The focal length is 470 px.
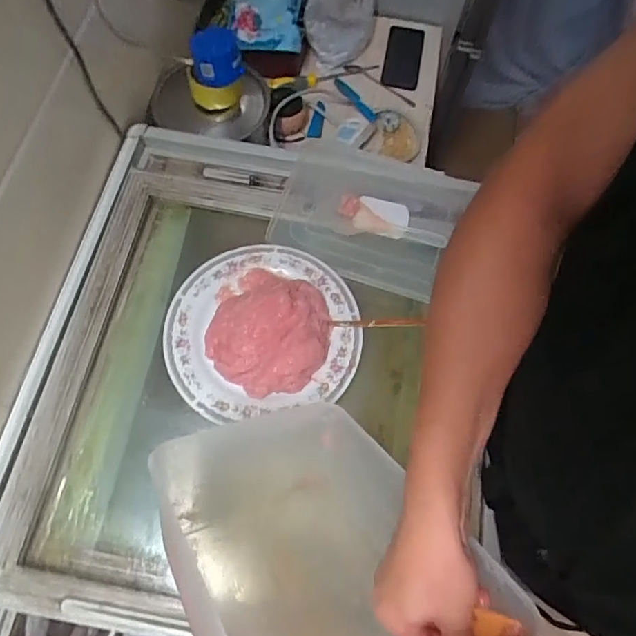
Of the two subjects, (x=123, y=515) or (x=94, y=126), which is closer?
(x=123, y=515)

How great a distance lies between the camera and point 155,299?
0.68 metres

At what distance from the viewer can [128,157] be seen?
0.75 metres

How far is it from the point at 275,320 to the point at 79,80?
0.40 meters

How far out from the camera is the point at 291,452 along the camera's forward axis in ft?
1.77

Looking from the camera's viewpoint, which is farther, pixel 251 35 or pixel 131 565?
pixel 251 35

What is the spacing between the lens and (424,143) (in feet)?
3.18

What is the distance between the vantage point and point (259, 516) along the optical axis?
0.53m

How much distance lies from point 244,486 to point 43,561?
9.91 inches

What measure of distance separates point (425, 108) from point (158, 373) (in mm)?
774

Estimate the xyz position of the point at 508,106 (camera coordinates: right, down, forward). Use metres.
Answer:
(0.723, -0.804, 1.800)

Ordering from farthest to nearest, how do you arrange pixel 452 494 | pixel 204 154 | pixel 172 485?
1. pixel 204 154
2. pixel 172 485
3. pixel 452 494

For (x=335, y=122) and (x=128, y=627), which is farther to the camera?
(x=335, y=122)

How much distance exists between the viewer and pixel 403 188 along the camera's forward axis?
725 millimetres

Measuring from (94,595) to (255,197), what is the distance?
0.55 meters

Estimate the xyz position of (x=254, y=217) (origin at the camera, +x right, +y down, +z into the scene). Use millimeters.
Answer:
(-95, -150, 713)

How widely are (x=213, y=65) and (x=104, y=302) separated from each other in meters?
0.41

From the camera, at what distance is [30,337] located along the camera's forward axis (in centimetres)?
68.3

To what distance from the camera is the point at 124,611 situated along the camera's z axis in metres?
0.52

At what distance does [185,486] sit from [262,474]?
0.295 ft

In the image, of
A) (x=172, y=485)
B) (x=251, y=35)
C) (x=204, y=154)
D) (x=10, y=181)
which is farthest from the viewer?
(x=251, y=35)

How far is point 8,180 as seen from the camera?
0.61m

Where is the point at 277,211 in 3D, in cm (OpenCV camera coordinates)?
(-6.0, -15.7, 70.2)
